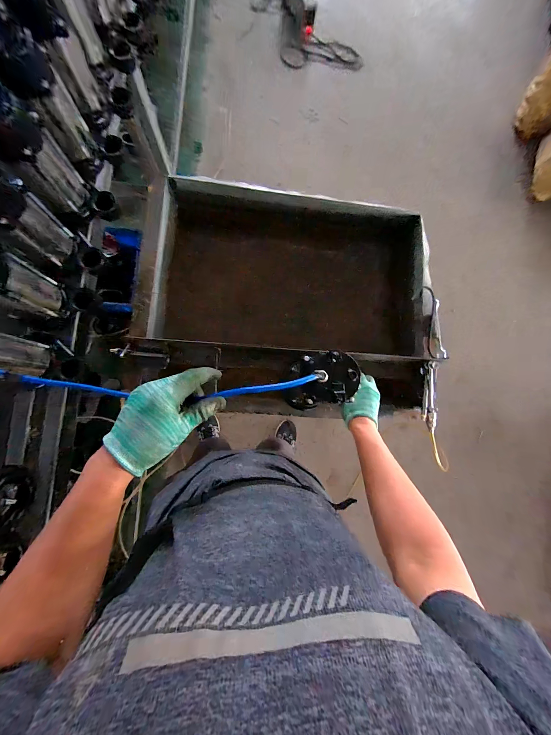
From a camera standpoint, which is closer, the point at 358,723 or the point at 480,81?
the point at 358,723

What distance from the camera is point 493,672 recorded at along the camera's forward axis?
0.680 feet

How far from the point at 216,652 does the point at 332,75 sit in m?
2.565

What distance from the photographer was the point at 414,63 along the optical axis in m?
1.636

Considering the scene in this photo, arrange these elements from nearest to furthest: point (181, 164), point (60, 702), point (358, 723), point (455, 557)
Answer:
point (358, 723) → point (60, 702) → point (455, 557) → point (181, 164)

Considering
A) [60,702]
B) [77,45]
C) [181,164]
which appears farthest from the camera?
[181,164]

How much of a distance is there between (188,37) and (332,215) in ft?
5.373

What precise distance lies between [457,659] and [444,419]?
225.7 centimetres

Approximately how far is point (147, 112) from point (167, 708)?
137.8 centimetres

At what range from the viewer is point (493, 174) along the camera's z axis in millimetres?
1722

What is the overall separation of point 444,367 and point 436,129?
1610 millimetres

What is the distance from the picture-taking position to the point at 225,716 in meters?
0.149

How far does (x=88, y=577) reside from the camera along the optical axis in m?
0.290

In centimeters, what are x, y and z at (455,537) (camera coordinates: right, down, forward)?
(141.0, 133.1, 209.5)

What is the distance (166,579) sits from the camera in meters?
0.236

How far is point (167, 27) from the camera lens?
139.1 cm

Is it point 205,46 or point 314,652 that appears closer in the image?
point 314,652

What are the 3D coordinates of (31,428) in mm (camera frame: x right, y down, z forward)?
(-535, 133, 584)

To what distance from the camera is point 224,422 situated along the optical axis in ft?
4.532

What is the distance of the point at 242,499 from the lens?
35.6 cm

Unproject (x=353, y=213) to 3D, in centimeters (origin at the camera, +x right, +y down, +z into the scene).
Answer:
(22.6, -44.6, 77.5)

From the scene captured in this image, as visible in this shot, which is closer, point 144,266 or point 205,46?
point 144,266

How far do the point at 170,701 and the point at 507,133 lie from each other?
2.711 metres
